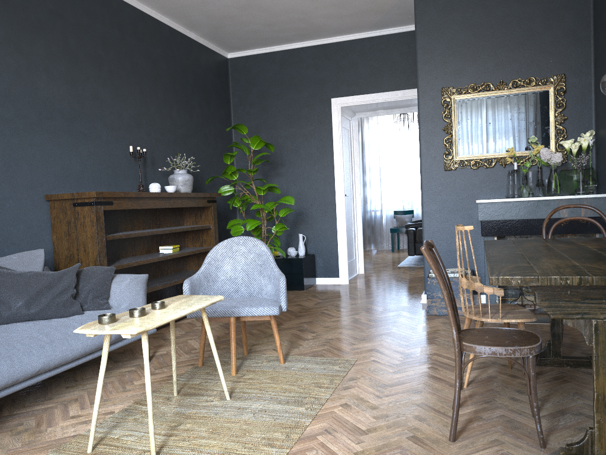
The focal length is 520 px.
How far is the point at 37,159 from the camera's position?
12.5ft

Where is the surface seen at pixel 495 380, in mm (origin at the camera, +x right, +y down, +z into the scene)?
(1045, 784, 2856)

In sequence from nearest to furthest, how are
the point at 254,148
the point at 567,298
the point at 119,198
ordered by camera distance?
the point at 567,298
the point at 119,198
the point at 254,148

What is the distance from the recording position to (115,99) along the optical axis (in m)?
4.65

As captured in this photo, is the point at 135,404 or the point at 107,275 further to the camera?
the point at 107,275

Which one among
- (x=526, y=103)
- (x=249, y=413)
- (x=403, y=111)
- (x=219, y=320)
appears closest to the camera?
(x=249, y=413)

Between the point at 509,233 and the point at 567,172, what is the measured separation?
74cm

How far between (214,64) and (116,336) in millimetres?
4286

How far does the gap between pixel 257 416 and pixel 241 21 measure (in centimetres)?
447

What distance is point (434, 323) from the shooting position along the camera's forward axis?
421 centimetres

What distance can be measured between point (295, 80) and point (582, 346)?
453 centimetres

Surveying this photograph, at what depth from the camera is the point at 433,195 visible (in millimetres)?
5009

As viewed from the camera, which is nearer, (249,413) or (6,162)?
(249,413)

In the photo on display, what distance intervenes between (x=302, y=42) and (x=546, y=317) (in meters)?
4.25

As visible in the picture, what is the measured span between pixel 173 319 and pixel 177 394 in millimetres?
761

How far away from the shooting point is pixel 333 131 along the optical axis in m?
6.40

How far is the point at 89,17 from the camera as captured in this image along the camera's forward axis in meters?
4.36

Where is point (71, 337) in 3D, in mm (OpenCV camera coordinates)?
(-1247, 549, 2824)

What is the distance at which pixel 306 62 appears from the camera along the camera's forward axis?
6484 mm

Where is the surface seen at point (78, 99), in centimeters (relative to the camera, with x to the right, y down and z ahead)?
(-180, -110, 422)

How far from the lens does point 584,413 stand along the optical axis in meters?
2.37

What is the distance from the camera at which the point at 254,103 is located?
6.74 meters

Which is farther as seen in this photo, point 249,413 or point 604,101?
point 604,101
